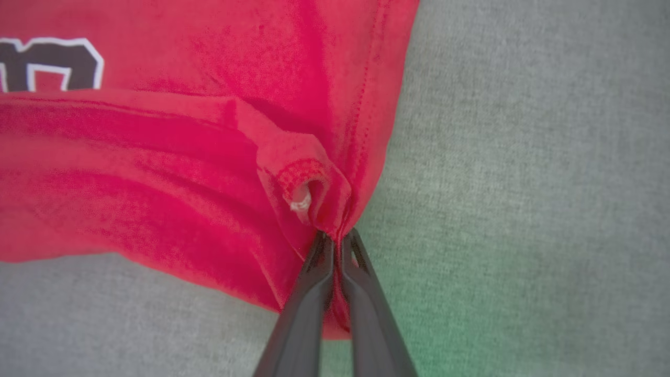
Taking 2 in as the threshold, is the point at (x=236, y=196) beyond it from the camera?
Yes
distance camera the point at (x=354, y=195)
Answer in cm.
Roughly 10.1 cm
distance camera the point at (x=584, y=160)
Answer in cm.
Roughly 10.7 cm
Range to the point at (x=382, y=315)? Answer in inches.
Roughly 2.4 in
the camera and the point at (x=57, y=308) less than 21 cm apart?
Yes
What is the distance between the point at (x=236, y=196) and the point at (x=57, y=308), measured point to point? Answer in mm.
Roughly 102 mm
